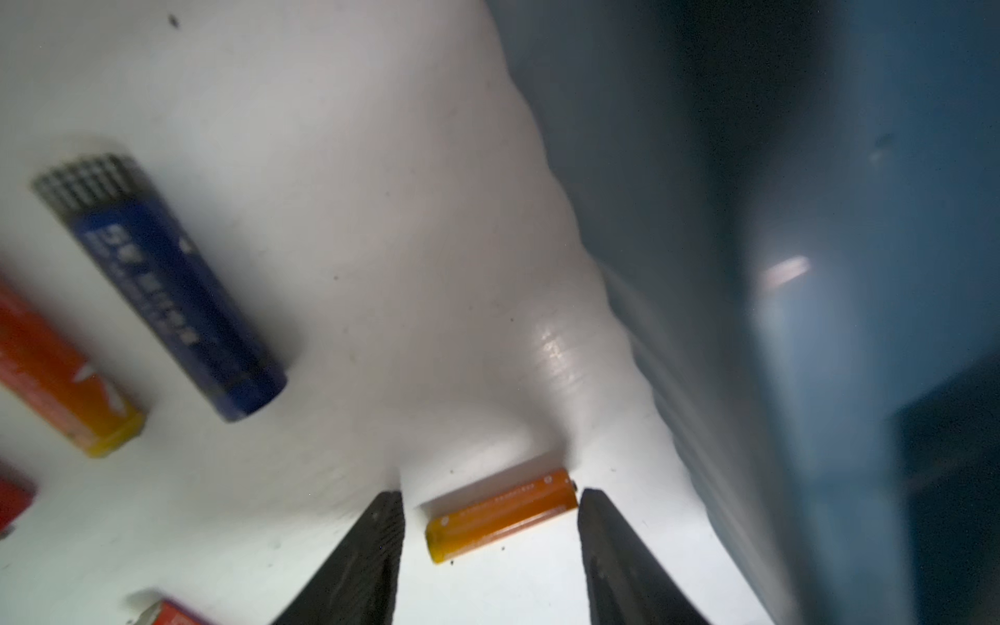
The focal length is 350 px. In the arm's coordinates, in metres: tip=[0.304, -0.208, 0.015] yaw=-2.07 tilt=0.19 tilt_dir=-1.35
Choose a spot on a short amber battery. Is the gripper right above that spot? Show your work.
Short amber battery: at (501, 508)
Spot straight below the gripper: (492, 486)
Offset right in the image ≈ 0.001 m
Offset up in the image ≈ -0.004 m
Image right, in the arm's axes = (cos(yaw), sin(yaw)) = (cos(-2.07), sin(-2.07)) = (-0.479, -0.878)
Image up, in the arm's axes = (-sin(yaw), cos(yaw)) = (0.878, -0.479)
Move = offset right * image right + offset up * image up = 0.001 * (-0.479, -0.878) + (-0.004) * (0.878, -0.479) = (-0.004, 0.001) m
New position = tip + move = (0.304, -0.208) + (-0.004, 0.001) = (0.300, -0.207) m
Distance to move = sqrt((-0.004)^2 + 0.001^2) = 0.004 m
Lined up (within 0.02 m)? 0.004 < 0.02, so yes
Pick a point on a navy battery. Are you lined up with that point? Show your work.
Navy battery: at (163, 287)
Spot straight below the gripper: (492, 486)
Offset right in the image ≈ -0.058 m
Offset up in the image ≈ 0.063 m
Image right, in the arm's axes = (cos(yaw), sin(yaw)) = (cos(-2.07), sin(-2.07)) = (-0.479, -0.878)
Image up, in the arm's axes = (-sin(yaw), cos(yaw)) = (0.878, -0.479)
Move = offset right * image right + offset up * image up = -0.058 * (-0.479, -0.878) + 0.063 * (0.878, -0.479) = (0.083, 0.021) m
New position = tip + move = (0.304, -0.208) + (0.083, 0.021) = (0.387, -0.187) m
Distance to move = sqrt(0.083^2 + 0.021^2) = 0.086 m
Lined up (within 0.02 m)? 0.086 >= 0.02, so no
